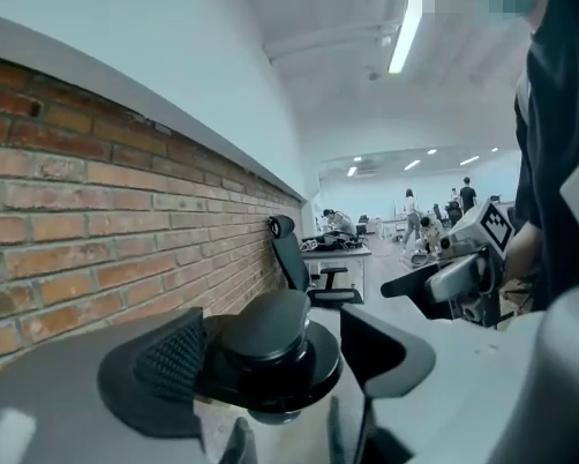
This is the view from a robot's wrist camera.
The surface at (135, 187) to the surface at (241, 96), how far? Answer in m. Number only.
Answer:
0.66
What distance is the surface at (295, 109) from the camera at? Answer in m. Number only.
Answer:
2.69
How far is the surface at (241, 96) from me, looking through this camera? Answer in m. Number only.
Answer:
0.68
